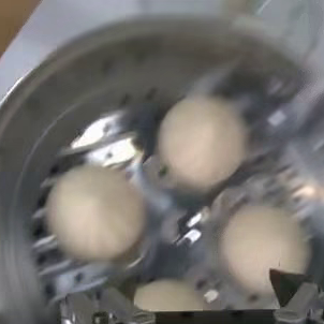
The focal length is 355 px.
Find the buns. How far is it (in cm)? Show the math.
Pixel: (204, 139)
Edges: (177, 103), (226, 177)
Size in pixels = √((226 − 177)² + (177 − 103)²) = 89 px
Actual size ≈ 7.1 cm
Distance from the camera = focal length × actual size ÷ size in pixels = 355 × 7.1 ÷ 89 = 28.3 cm
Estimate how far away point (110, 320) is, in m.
0.150
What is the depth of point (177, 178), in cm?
28.8
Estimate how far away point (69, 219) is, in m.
0.246
